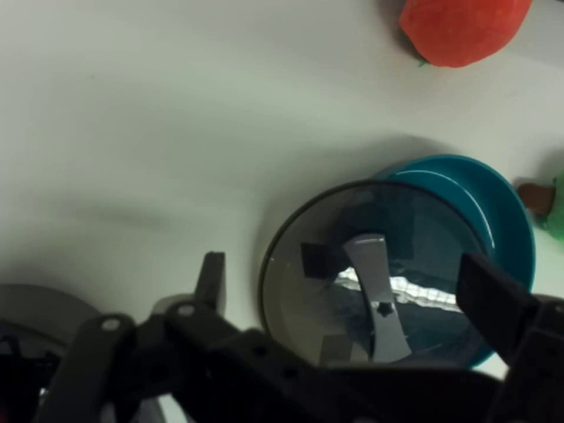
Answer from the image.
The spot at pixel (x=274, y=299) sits 21.8 centimeters from the camera.
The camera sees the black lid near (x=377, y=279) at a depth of 19.4 centimeters.
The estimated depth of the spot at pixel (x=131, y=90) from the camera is 19.2 centimeters.
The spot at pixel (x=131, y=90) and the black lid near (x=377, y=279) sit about 14.0 centimeters from each other.
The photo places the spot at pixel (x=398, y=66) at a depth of 23.2 centimeters.
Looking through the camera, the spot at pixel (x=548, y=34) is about 25.8 centimeters away.
